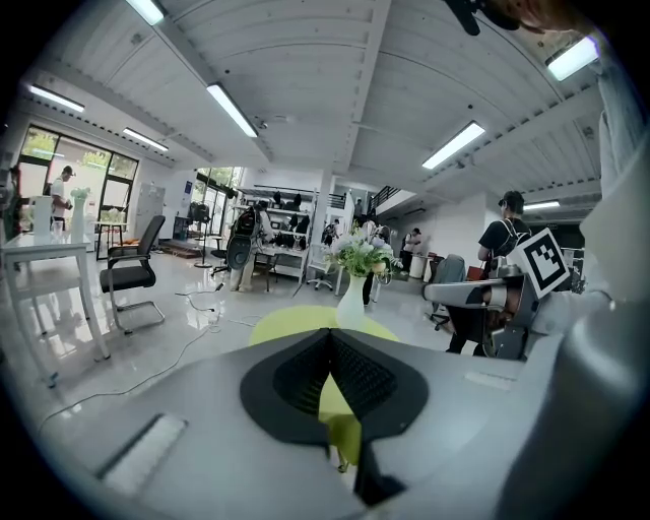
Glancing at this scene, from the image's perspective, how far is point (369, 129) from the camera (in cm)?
199.5

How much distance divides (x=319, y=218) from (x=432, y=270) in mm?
3107

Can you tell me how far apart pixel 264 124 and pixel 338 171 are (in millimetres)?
1989

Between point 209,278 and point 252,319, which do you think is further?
point 209,278

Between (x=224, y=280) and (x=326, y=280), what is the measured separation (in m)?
1.908

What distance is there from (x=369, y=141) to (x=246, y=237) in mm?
2610

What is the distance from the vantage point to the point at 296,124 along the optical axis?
81.77 inches

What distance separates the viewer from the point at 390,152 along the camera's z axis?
2490mm

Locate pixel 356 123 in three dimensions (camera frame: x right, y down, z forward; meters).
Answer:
(0.415, -1.830, 1.675)

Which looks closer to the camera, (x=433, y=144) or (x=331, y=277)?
(x=433, y=144)

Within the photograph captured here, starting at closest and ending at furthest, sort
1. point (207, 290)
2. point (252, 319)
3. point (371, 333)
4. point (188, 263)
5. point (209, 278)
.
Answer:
1. point (371, 333)
2. point (252, 319)
3. point (207, 290)
4. point (209, 278)
5. point (188, 263)

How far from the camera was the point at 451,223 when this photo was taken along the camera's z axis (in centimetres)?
359.6

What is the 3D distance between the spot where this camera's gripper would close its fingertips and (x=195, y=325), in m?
1.679

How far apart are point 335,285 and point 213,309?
2181 mm

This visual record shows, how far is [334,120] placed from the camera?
6.146 ft

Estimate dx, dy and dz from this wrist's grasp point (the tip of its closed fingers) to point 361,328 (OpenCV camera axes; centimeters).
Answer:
(12.2, 21.4, 42.7)

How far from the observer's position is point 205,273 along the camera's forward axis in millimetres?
2401

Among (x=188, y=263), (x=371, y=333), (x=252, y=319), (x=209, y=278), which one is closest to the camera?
(x=371, y=333)

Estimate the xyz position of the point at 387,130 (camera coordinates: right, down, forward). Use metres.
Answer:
(0.957, -1.999, 1.907)

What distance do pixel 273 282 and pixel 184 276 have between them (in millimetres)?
1588

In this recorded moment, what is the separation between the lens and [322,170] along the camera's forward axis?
130.24 inches

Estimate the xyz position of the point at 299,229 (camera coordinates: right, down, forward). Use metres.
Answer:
(-0.545, -0.567, 2.989)

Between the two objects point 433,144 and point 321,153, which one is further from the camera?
point 321,153

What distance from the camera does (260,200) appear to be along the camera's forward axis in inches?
118.46

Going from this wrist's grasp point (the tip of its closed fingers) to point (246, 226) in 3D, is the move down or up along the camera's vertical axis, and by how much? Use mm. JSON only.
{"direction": "up", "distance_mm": 486}

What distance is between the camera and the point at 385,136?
2.075 metres

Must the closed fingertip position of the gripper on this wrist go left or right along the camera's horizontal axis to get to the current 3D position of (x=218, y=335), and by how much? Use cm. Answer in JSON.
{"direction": "left", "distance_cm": 94.8}
